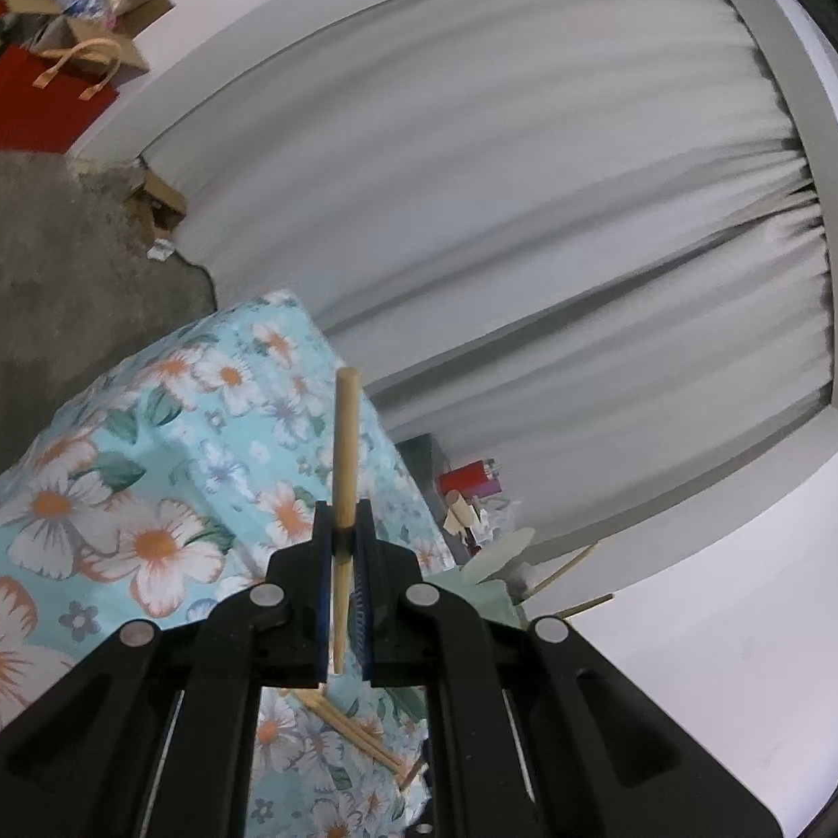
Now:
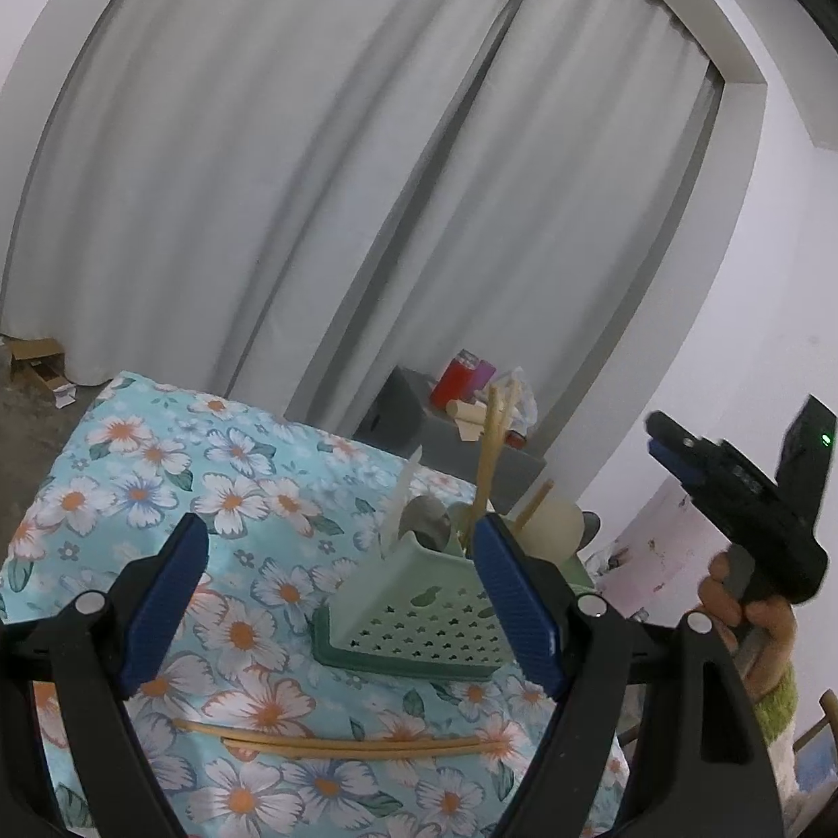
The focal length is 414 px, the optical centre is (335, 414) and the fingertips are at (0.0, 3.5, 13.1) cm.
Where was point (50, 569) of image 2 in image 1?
[196, 426]
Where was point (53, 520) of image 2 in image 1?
[210, 380]
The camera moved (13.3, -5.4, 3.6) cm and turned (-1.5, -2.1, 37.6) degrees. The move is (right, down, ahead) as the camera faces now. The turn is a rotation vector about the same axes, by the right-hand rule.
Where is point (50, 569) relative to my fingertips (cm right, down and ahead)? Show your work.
Same point in image 1: (196, 426)
Lens distortion: too large to triangulate
Depth ~ 21.5 cm
Right of the camera ~ -19.1 cm
Down from the camera ~ 10.4 cm
Offset = (right, down, depth) - fingertips = (-19.1, 10.4, 21.5) - (0.0, 3.5, 13.1) = (-19.1, 6.9, 8.4) cm
Between the fingers? no
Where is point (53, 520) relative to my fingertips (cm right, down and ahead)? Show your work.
Same point in image 1: (210, 380)
Lens distortion: too large to triangulate
Depth ~ 24.9 cm
Right of the camera ~ -21.0 cm
Down from the camera ~ 7.9 cm
Offset = (right, down, depth) - fingertips = (-21.0, 7.9, 24.9) - (0.0, 3.5, 13.1) = (-21.0, 4.4, 11.8) cm
Between the fingers? no
